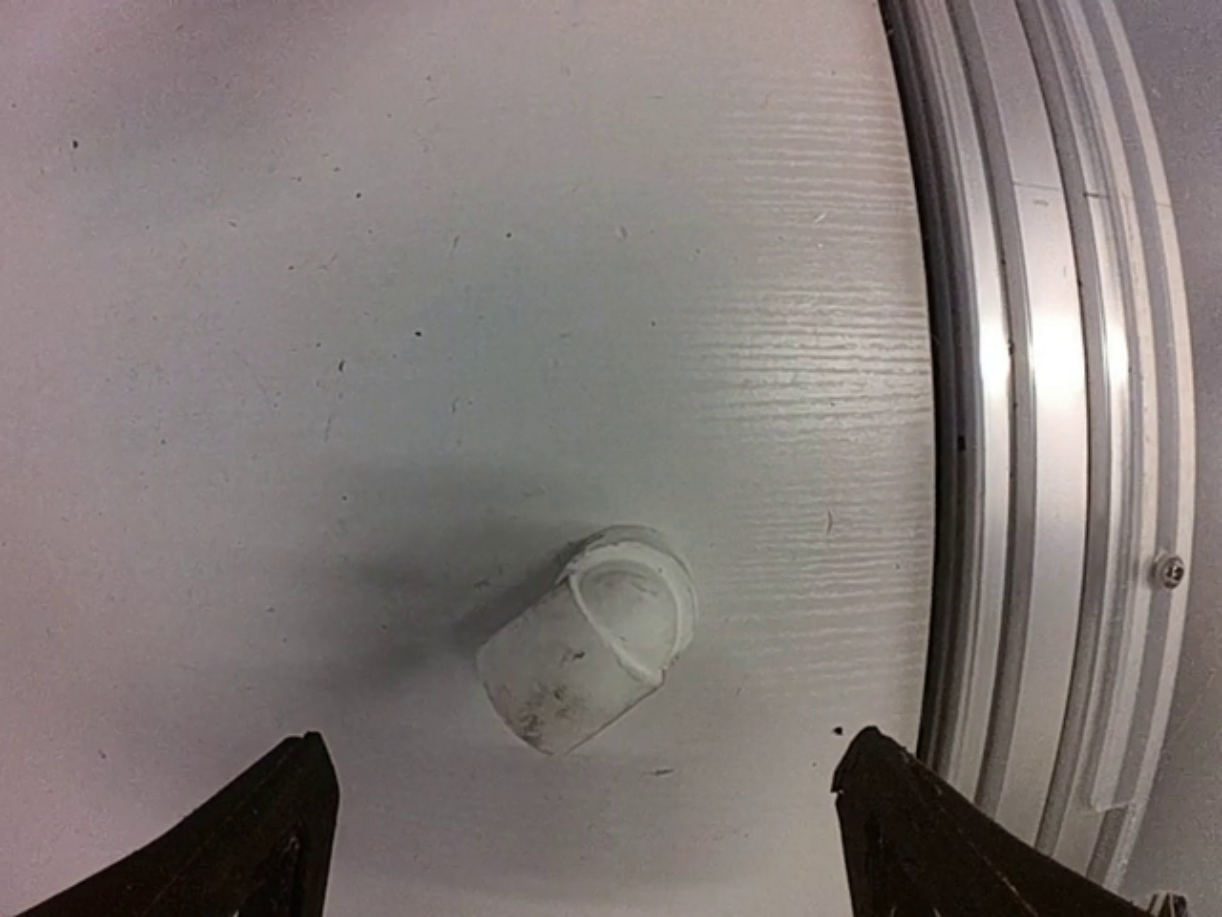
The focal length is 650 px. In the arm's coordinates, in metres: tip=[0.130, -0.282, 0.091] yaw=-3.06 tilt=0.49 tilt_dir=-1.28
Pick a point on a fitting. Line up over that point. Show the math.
Fitting: at (583, 660)
Where the gripper would land: (617, 697)
Error right in the image ≈ -0.007 m
Error up in the image ≈ 0.010 m
Image right, in the arm's axes = (cos(yaw), sin(yaw)) = (cos(-3.06), sin(-3.06)) = (-0.997, -0.082)
Image up, in the arm's axes = (-sin(yaw), cos(yaw)) = (0.082, -0.997)
Move = error right * image right + error up * image up = -0.007 * (-0.997, -0.082) + 0.010 * (0.082, -0.997) = (0.008, -0.009) m
Target = tip + move = (0.130, -0.282) + (0.008, -0.009) = (0.138, -0.291) m
Distance to move = sqrt(0.008^2 + (-0.009)^2) = 0.012 m
Already lined up (within 0.02 m)? 0.012 < 0.02, so yes
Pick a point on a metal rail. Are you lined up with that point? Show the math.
Metal rail: at (1030, 419)
Where the gripper would land: (617, 697)
Error right in the image ≈ 0.120 m
Error up in the image ≈ 0.062 m
Image right, in the arm's axes = (cos(yaw), sin(yaw)) = (cos(-3.06), sin(-3.06)) = (-0.997, -0.082)
Image up, in the arm's axes = (-sin(yaw), cos(yaw)) = (0.082, -0.997)
Move = error right * image right + error up * image up = 0.120 * (-0.997, -0.082) + 0.062 * (0.082, -0.997) = (-0.115, -0.072) m
Target = tip + move = (0.130, -0.282) + (-0.115, -0.072) = (0.015, -0.354) m
Distance to move = sqrt((-0.115)^2 + (-0.072)^2) = 0.136 m
Lined up (within 0.02 m)? 0.136 >= 0.02, so no
